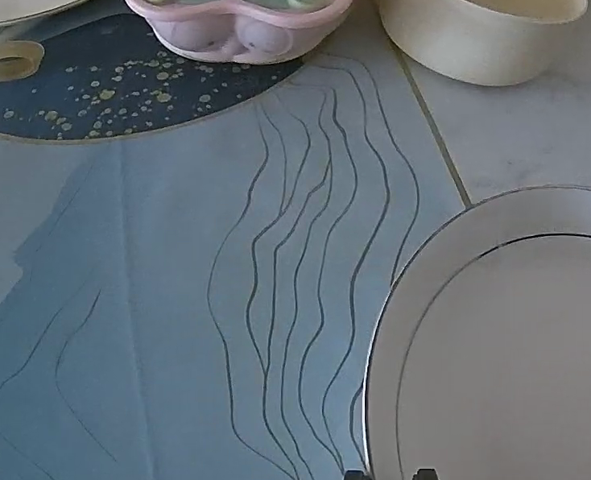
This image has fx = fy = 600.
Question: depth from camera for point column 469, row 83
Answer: 12.4 inches

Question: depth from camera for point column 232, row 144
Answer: 10.6 inches

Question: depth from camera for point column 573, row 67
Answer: 13.4 inches

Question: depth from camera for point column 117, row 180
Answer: 9.9 inches

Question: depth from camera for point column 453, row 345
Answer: 7.6 inches

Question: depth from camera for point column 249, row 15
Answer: 9.3 inches

